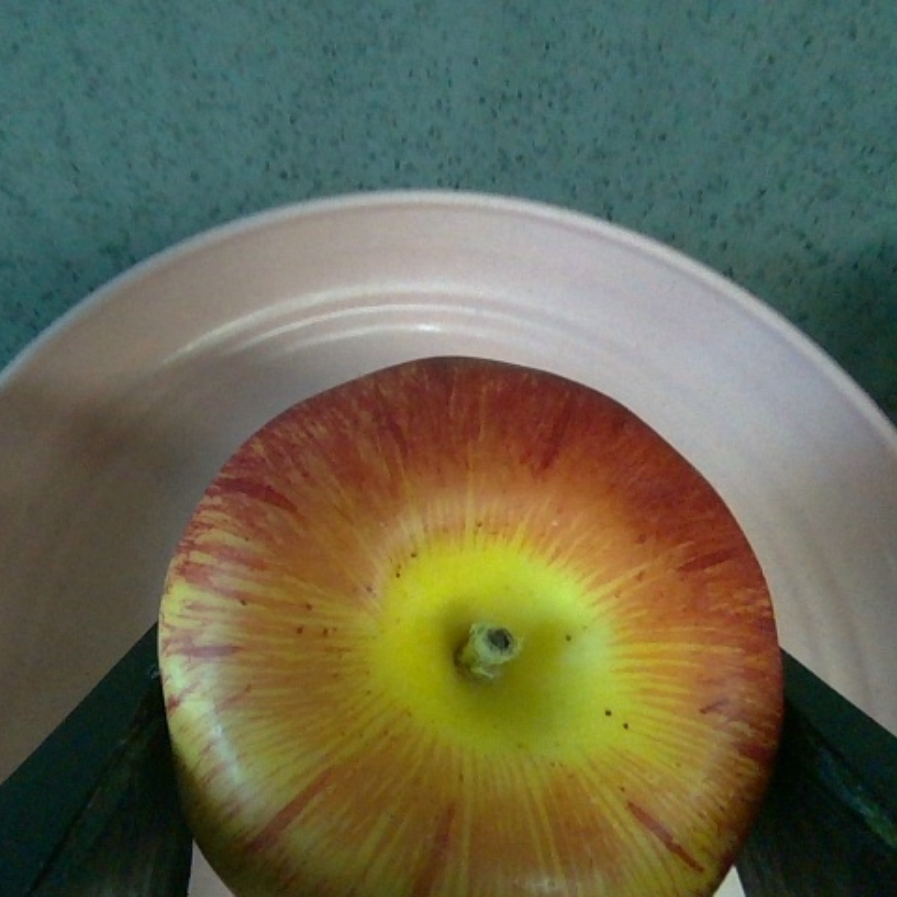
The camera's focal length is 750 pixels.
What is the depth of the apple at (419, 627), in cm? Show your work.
Physical size ≈ 6.1 cm
Edge pixels: (159, 627), (774, 627)
Apparent size = 774 - 159 = 615 px
Distance = focal length × physical size / apparent size = 750 × 6.1 / 615 = 7.4 cm
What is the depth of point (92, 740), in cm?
6.9
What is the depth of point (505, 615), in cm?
7.4
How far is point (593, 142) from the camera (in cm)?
20.2
